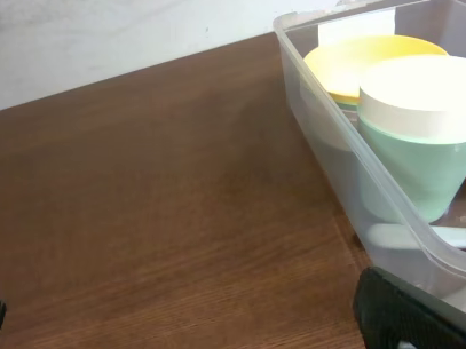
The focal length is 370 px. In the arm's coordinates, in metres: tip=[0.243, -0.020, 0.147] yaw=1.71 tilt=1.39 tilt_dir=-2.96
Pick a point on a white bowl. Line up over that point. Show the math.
White bowl: pixel (431, 94)
Where the gripper would land: below the image
Gap right in the image ≈ 0.145 m
Gap up in the image ≈ 0.148 m
Image right, in the arm's axes = (cos(yaw), sin(yaw)) = (cos(1.71), sin(1.71)) = (-0.139, 0.990)
Image up, in the arm's axes = (-sin(yaw), cos(yaw)) = (-0.990, -0.139)
Move = gap right × image right + gap up × image up = 0.145 × (-0.139, 0.990) + 0.148 × (-0.990, -0.139) = (-0.167, 0.123) m
New position = tip + move = (0.243, -0.020) + (-0.167, 0.123) = (0.076, 0.103) m
Length of the move = √((-0.167)² + 0.123²) = 0.207 m
Lined up to begin with (within 0.02 m)? 0.207 ≥ 0.02, so no
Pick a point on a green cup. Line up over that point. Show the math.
Green cup: pixel (426, 164)
Where the gripper would land: below the image
Gap right in the image ≈ 0.135 m
Gap up in the image ≈ 0.123 m
Image right, in the arm's axes = (cos(yaw), sin(yaw)) = (cos(1.71), sin(1.71)) = (-0.139, 0.990)
Image up, in the arm's axes = (-sin(yaw), cos(yaw)) = (-0.990, -0.139)
Move = gap right × image right + gap up × image up = 0.135 × (-0.139, 0.990) + 0.123 × (-0.990, -0.139) = (-0.141, 0.117) m
New position = tip + move = (0.243, -0.020) + (-0.141, 0.117) = (0.102, 0.097) m
Length of the move = √((-0.141)² + 0.117²) = 0.183 m
Lined up to begin with (within 0.02 m)? 0.183 ≥ 0.02, so no
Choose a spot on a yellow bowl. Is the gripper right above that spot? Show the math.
Yellow bowl: pixel (339, 61)
Where the gripper would land: below the image
Gap right in the image ≈ 0.134 m
Gap up in the image ≈ 0.282 m
Image right, in the arm's axes = (cos(yaw), sin(yaw)) = (cos(1.71), sin(1.71)) = (-0.139, 0.990)
Image up, in the arm's axes = (-sin(yaw), cos(yaw)) = (-0.990, -0.139)
Move = gap right × image right + gap up × image up = 0.134 × (-0.139, 0.990) + 0.282 × (-0.990, -0.139) = (-0.298, 0.093) m
New position = tip + move = (0.243, -0.020) + (-0.298, 0.093) = (-0.055, 0.073) m
Length of the move = √((-0.298)² + 0.093²) = 0.312 m
Lined up (within 0.02 m)? 0.312 ≥ 0.02, so no
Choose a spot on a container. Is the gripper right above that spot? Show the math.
Container: pixel (449, 13)
Where the gripper would land: below the image
Gap right in the image ≈ 0.259 m
Gap up in the image ≈ 0.331 m
Image right, in the arm's axes = (cos(yaw), sin(yaw)) = (cos(1.71), sin(1.71)) = (-0.139, 0.990)
Image up, in the arm's axes = (-sin(yaw), cos(yaw)) = (-0.990, -0.139)
Move = gap right × image right + gap up × image up = 0.259 × (-0.139, 0.990) + 0.331 × (-0.990, -0.139) = (-0.364, 0.210) m
New position = tip + move = (0.243, -0.020) + (-0.364, 0.210) = (-0.121, 0.190) m
Length of the move = √((-0.364)² + 0.210²) = 0.420 m
Lined up (within 0.02 m)? 0.420 ≥ 0.02, so no
